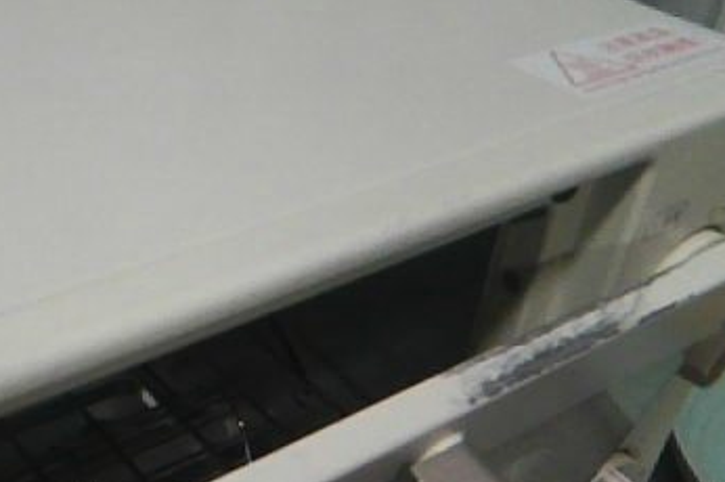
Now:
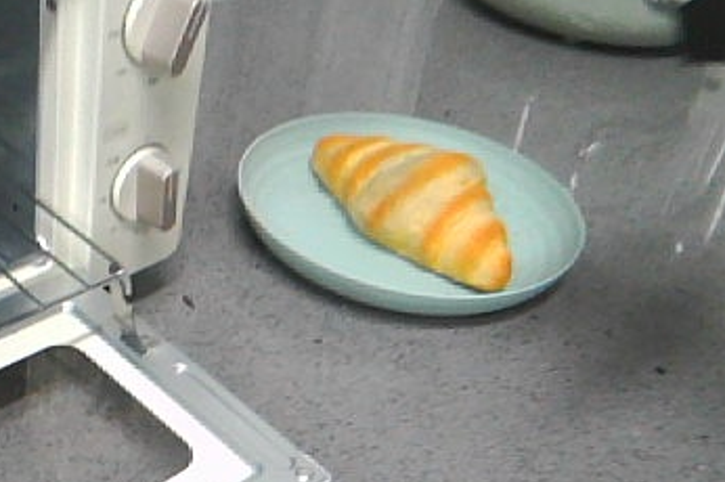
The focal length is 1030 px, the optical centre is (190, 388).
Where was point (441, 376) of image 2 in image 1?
out of view
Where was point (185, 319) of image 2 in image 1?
out of view
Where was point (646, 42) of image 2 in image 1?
out of view
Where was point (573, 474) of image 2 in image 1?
out of view
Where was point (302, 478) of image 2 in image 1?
out of view
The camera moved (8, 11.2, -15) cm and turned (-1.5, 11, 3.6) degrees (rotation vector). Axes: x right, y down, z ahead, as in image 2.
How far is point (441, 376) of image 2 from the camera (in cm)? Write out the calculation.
In image 1: out of view, so can't triangulate
Estimated depth ≈ 51.2 cm
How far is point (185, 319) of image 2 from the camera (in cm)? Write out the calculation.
In image 1: out of view, so can't triangulate
Estimated depth ≈ 52.3 cm
